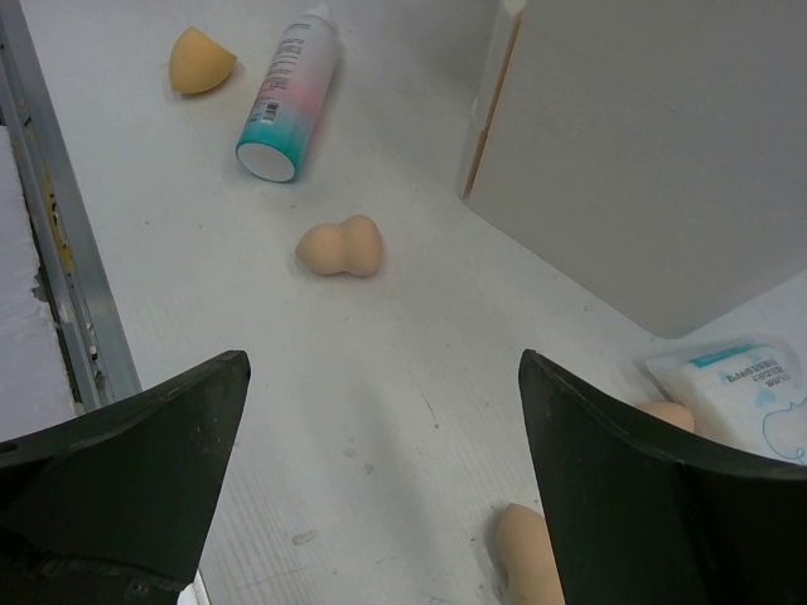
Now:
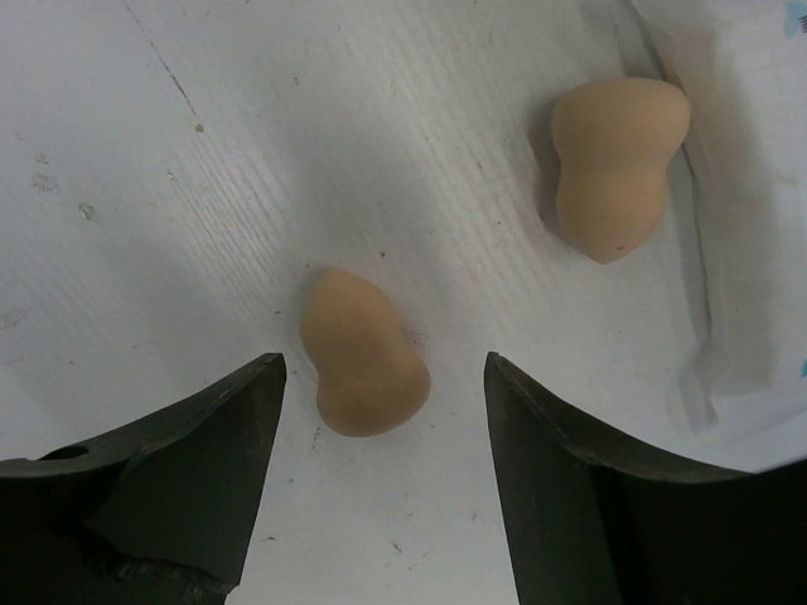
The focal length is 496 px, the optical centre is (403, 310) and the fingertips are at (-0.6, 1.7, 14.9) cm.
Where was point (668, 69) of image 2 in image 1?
[674, 398]
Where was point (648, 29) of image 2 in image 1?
[658, 381]
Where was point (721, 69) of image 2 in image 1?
[700, 397]
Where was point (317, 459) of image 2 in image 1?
out of view
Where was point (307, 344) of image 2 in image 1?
[494, 559]
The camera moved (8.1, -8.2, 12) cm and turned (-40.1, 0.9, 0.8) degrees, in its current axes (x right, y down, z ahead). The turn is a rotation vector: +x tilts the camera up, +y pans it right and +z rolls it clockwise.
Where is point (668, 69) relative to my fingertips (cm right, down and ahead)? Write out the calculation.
Same point in image 1: (674, 398)
Lens distortion: too large to triangulate
Estimated depth ~ 14.4 cm
Right of the camera = (x - centre x) * depth / focal length = (668 - 403) * 14.4 / 496 = 7.7 cm
Down from the camera = (y - centre y) * depth / focal length = (69 - 310) * 14.4 / 496 = -7.0 cm
Offset = (right, down, depth) - fingertips = (7.7, -7.0, 14.4) - (-0.6, 1.7, 14.9) = (8.3, -8.7, -0.5) cm
If I closed now, would that point be between the fingertips? no
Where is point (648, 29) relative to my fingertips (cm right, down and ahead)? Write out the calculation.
Same point in image 1: (658, 381)
Lens distortion: small
Without the rotation = (658, 381) rotated by (40.1, -0.9, -0.8) degrees = (688, -3)
Disparity in x = 688 - 648 = 40 px
Pixels from centre = 688 - 403 = 285 px
Depth = (focal length * move right - pixels from centre * move ahead) / disparity = (496 * 8.1 - 285 * 12) / 40 = (4017.6 - 3420) / 40 = 597.6 / 40 = 14.9 cm
Right of the camera = (x - centre x) * depth / focal length = (648 - 403) * 14.9 / 496 = 7.4 cm
Down from the camera = (y - centre y) * depth / focal length = (29 - 310) * 14.9 / 496 = -8.4 cm
Offset = (right, down, depth) - fingertips = (7.4, -8.4, 14.9) - (-0.6, 1.7, 14.9) = (8.0, -10.1, 0.0) cm
If I closed now, would that point be between the fingertips? no
